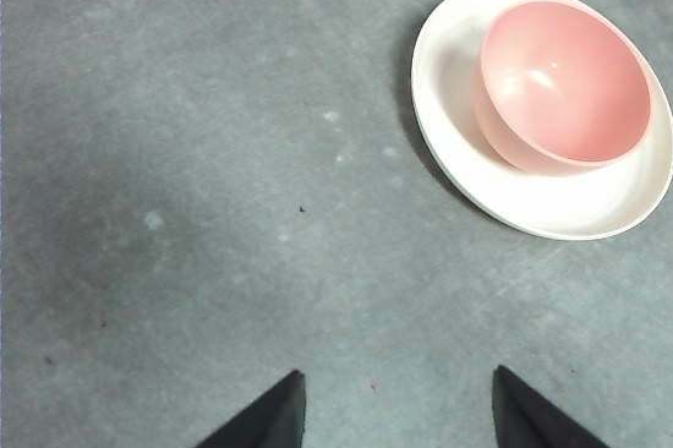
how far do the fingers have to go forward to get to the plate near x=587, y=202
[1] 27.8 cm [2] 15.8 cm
1
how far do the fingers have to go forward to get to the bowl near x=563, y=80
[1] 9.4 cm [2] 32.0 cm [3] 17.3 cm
2
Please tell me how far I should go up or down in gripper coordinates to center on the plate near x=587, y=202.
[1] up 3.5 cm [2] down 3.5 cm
2
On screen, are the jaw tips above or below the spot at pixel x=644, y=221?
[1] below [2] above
1
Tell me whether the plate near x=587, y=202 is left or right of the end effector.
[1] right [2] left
1
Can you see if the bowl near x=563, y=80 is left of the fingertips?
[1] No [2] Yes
1
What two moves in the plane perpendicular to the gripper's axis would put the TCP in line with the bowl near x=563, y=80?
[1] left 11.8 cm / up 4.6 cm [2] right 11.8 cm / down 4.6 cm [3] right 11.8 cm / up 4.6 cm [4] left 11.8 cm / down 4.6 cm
3
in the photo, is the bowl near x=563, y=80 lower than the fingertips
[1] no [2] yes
1
